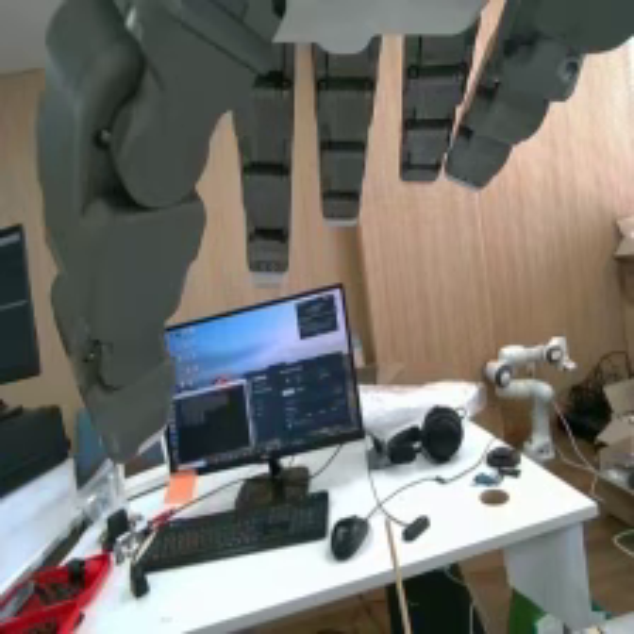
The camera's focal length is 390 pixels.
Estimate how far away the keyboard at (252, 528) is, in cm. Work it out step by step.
True size ≈ 42.3 cm
Edge pixels: (149, 548), (327, 514)
Size in the image = √((327 - 149)² + (548 - 514)²) = 181 px
Distance = focal length × true size / size in the image = 390 × 42.3 / 181 = 91.1 cm
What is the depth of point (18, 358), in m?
1.07
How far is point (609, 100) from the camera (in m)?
2.80
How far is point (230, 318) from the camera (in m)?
1.08
